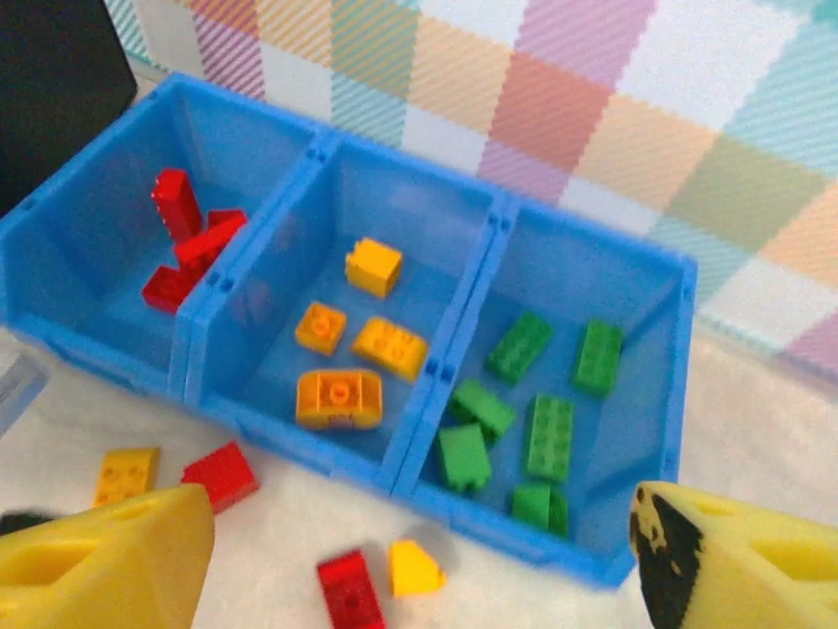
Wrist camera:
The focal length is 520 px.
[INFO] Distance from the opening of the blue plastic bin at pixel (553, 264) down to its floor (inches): 4 inches
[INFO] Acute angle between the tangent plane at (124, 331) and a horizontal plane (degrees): 0°
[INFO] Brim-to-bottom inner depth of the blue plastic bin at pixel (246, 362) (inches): 4 inches
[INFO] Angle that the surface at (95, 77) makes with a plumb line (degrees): 1°
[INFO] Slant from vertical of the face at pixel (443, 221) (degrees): 5°
